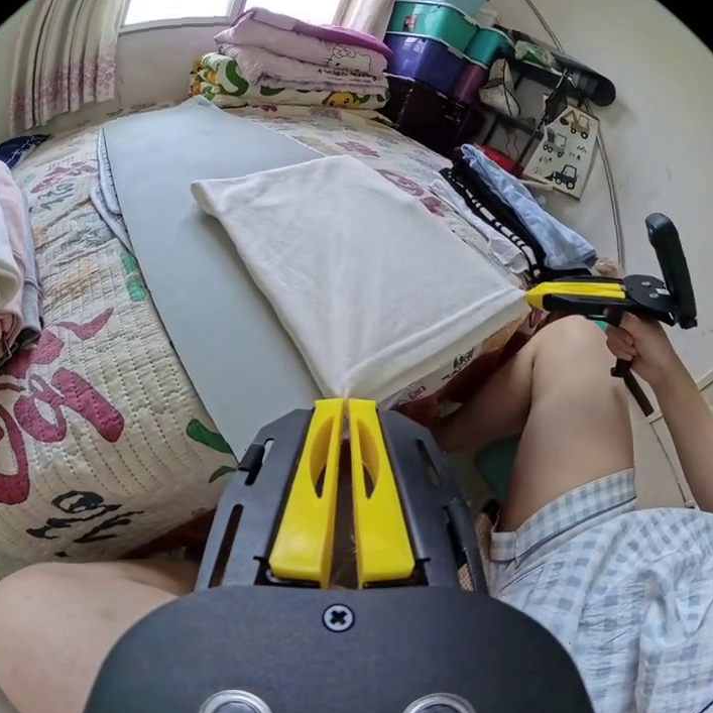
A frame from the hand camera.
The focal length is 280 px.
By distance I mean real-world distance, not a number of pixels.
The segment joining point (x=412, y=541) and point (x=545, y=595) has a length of two hundred sixty-three millimetres.
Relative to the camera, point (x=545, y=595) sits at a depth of one hundred sixty-nine millimetres.
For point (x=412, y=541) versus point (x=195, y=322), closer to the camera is point (x=412, y=541).
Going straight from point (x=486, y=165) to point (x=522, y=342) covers four hundred fifty-nine millimetres.
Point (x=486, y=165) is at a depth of six hundred one millimetres.
